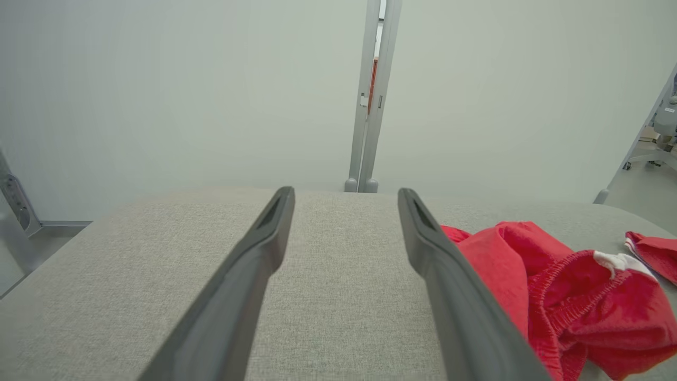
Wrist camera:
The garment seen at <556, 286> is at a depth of 214 mm.
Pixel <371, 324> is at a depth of 250 mm.
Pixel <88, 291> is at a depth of 258 mm.
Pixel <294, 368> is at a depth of 211 mm.
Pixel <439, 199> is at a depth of 504 mm.
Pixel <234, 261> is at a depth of 70 mm.
